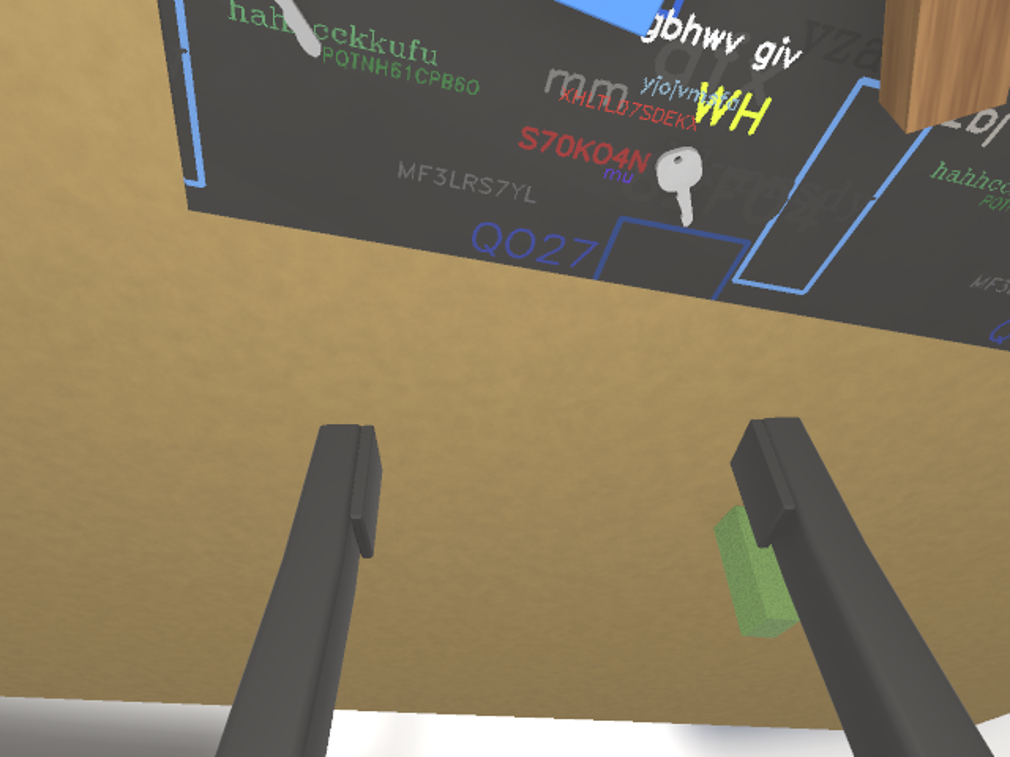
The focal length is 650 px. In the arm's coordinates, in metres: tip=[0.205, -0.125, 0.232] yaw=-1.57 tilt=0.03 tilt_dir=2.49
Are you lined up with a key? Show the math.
Key: pixel (680, 177)
Spot straight below the gripper: (522, 41)
Offset right in the picture ≈ 0.081 m
Offset up in the picture ≈ -0.061 m
Picture right, in the arm's axes = (cos(yaw), sin(yaw)) = (cos(-1.57), sin(-1.57)) = (0.001, -1.000)
Picture up, in the arm's axes = (-sin(yaw), cos(yaw)) = (1.000, 0.001)
Move = offset right × picture right + offset up × picture up = 0.081 × (0.001, -1.000) + (-0.061) × (1.000, 0.001) = (-0.061, -0.081) m
Goal = tip + move = (0.205, -0.125) + (-0.061, -0.081) = (0.144, -0.206) m
Length of the move = √((-0.061)² + (-0.081)²) = 0.101 m
Lined up (within 0.02 m)? 0.101 ≥ 0.02, so no
